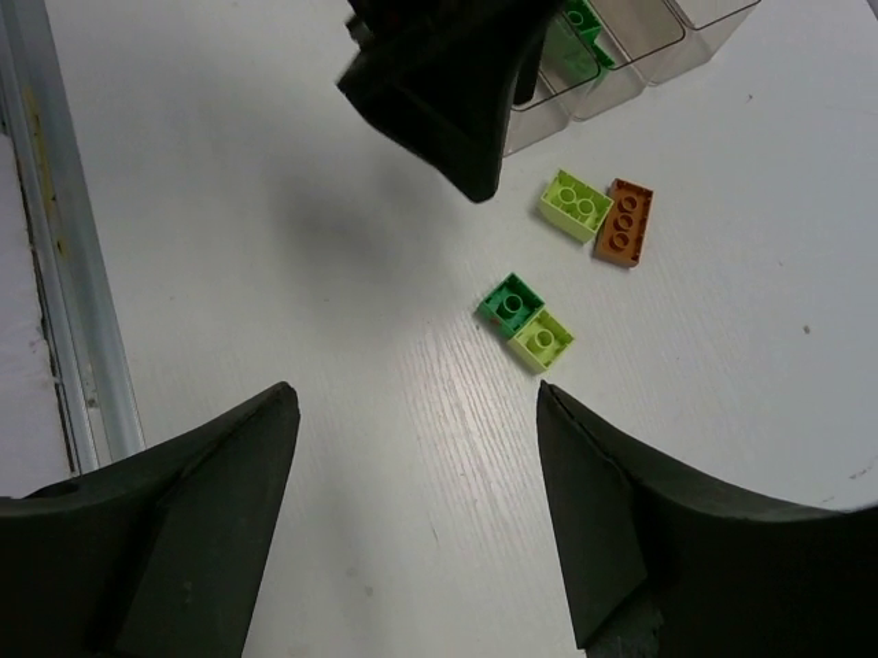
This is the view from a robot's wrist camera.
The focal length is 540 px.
How wide is the green brick at column 574, row 206, for grasping purposes? In cm, please.
4.9 centimeters
I'm about to grab the orange brick at column 620, row 240. How wide is it? In cm, please.
3.1 centimeters
how far away is the orange brick at column 620, row 240 from the camera in this shot
In cm, please.
40.5 centimeters
